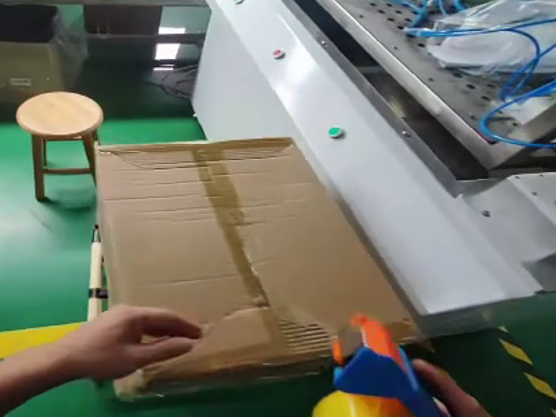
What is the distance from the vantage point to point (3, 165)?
1.714 m

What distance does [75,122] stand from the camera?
49.43 inches

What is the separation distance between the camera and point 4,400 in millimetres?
303

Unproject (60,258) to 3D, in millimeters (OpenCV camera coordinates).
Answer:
(-902, 286, 1615)

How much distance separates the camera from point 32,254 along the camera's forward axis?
1.569 m

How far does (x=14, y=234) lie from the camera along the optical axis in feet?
5.096

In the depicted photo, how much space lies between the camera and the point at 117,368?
1.160ft

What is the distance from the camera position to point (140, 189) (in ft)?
2.011

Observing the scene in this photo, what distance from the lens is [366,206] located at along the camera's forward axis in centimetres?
85.1

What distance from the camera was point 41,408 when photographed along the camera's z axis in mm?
1304

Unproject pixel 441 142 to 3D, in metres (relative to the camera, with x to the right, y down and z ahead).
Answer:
(0.418, -0.241, 1.287)

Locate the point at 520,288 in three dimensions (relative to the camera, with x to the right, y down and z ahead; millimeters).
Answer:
(333, 150, 735)
